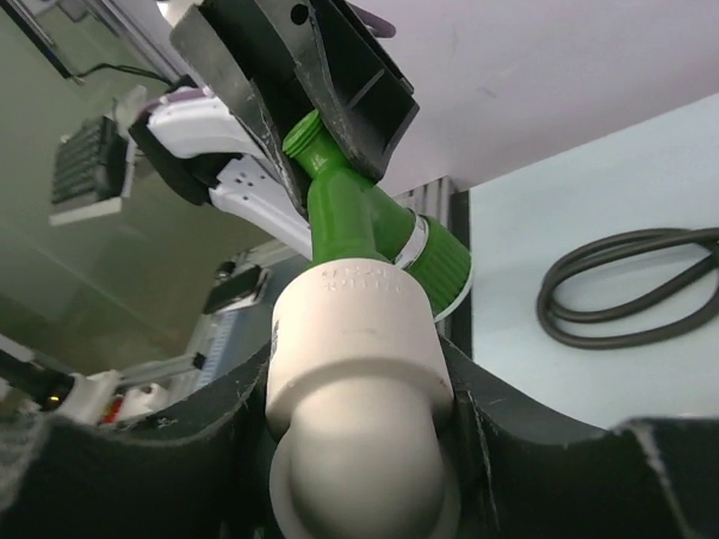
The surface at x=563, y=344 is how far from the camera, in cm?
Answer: 49.9 centimetres
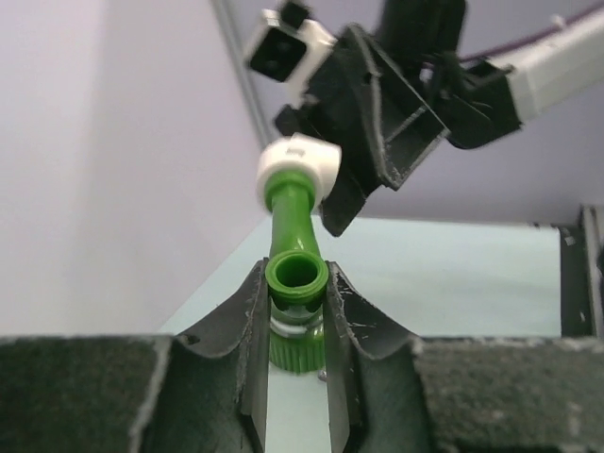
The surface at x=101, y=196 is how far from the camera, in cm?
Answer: 65.2 centimetres
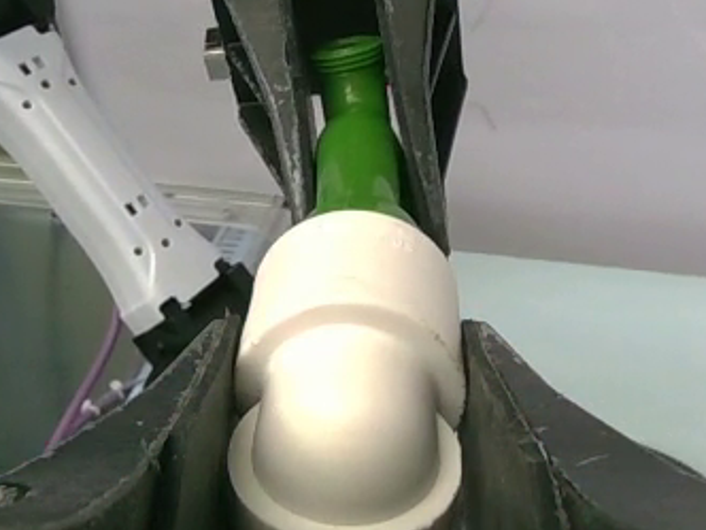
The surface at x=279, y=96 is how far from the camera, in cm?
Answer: 20.6 centimetres
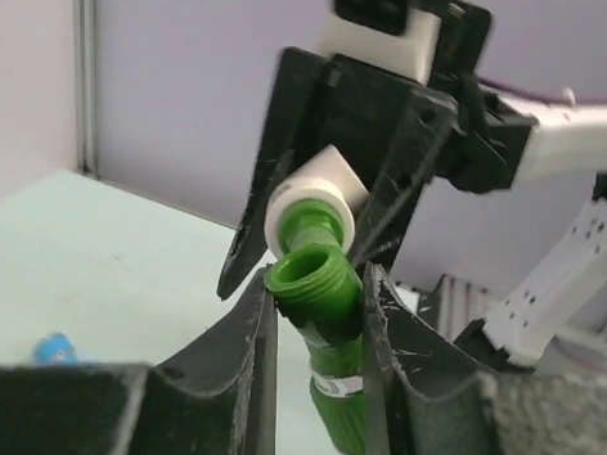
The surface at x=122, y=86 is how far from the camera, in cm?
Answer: 92.6 centimetres
